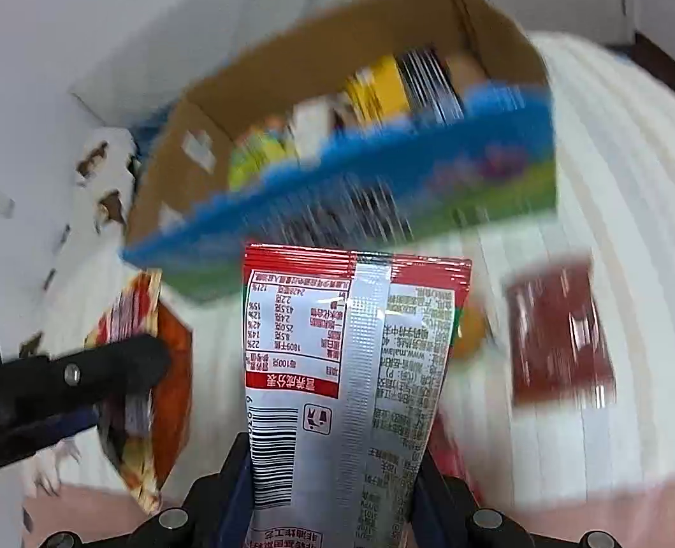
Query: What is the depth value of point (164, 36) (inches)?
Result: approx. 51.9 inches
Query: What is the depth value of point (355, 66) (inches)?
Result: approx. 16.3 inches
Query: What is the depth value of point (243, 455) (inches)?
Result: approx. 3.6 inches
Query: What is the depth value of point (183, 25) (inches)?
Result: approx. 51.1 inches
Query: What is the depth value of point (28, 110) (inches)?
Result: approx. 45.7 inches
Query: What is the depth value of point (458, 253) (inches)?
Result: approx. 10.4 inches
